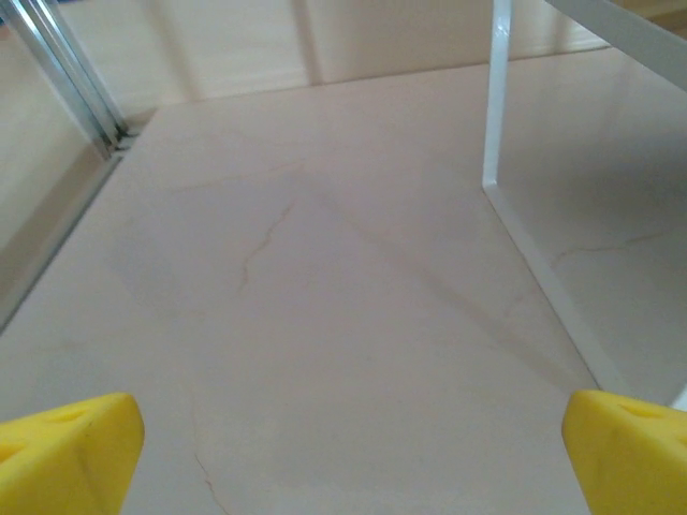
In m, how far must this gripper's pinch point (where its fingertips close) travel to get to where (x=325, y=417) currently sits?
0.146

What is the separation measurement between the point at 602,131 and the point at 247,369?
348mm

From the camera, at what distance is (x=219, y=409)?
0.242 metres

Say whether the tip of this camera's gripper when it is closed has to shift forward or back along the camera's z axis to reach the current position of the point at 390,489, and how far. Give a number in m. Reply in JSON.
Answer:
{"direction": "forward", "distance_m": 0.107}

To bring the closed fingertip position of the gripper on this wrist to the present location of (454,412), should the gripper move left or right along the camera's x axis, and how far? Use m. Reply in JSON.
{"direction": "right", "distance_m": 0.056}

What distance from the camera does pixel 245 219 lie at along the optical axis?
35.4 cm

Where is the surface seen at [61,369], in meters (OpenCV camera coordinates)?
(-0.188, 0.075, 0.279)

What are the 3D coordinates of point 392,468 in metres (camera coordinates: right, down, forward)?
(0.024, 0.104, 0.207)

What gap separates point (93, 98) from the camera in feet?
1.664

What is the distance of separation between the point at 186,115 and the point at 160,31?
91 millimetres

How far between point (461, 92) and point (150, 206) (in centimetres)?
33.0

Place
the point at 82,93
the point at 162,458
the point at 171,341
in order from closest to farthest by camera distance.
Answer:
1. the point at 162,458
2. the point at 171,341
3. the point at 82,93

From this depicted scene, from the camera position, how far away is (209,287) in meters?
0.308

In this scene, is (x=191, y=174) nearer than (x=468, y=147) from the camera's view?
No

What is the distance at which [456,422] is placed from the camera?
217 mm

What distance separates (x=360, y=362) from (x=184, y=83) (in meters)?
0.426

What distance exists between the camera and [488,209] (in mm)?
318

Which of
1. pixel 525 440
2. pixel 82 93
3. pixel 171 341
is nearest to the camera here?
pixel 525 440

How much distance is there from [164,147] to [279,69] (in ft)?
0.526

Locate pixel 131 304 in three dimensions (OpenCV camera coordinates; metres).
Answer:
(-0.156, 0.035, 0.309)

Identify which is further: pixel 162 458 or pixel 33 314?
pixel 33 314

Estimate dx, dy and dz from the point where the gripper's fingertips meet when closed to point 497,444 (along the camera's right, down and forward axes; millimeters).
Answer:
(74, 58, 113)

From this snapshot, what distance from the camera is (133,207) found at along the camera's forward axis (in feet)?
1.286

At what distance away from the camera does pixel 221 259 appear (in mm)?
326

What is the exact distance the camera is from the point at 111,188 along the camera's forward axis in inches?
16.55

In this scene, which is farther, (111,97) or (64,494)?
(111,97)

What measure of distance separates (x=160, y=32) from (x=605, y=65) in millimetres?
478
